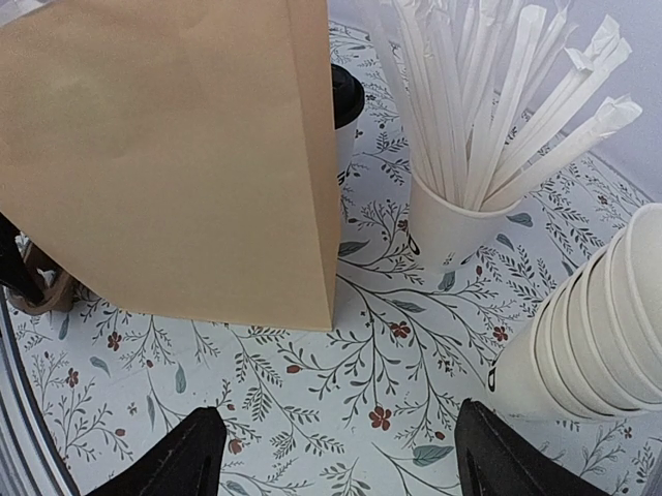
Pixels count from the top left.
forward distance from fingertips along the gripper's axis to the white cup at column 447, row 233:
0.161 m
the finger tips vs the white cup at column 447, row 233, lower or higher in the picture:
lower
